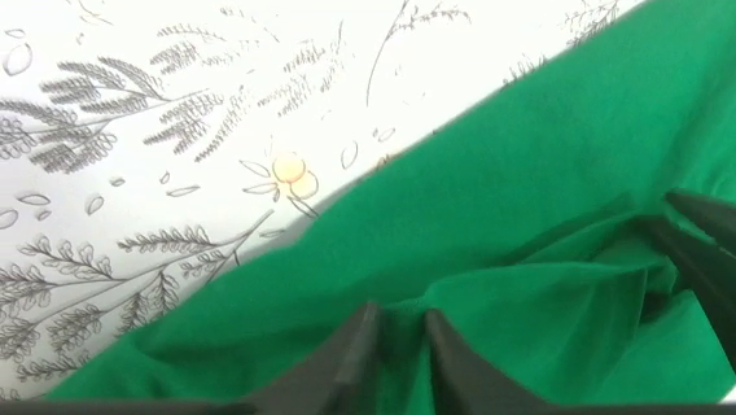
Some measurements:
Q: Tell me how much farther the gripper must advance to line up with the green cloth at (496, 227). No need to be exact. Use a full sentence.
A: Only counting the approach direction, the green cloth at (496, 227) is forward of the fingertip plane by 6 cm.
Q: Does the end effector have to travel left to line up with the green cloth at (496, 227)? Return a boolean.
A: false
